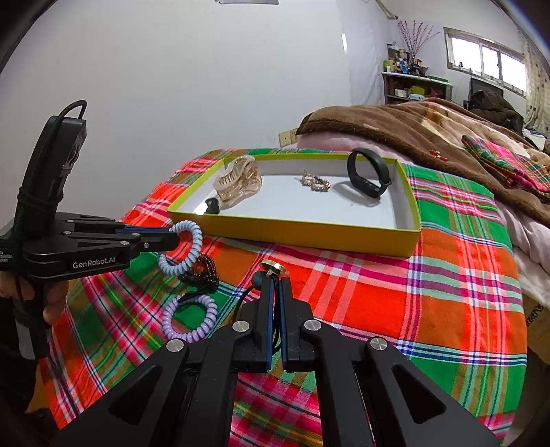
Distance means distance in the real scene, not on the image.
spatial distance pixel (275, 100) to pixel (120, 231) ... 118 cm
camera-to-pixel (142, 129) distance ... 71 cm
distant one of pixel (120, 231), pixel (285, 271) ... pixel (120, 231)
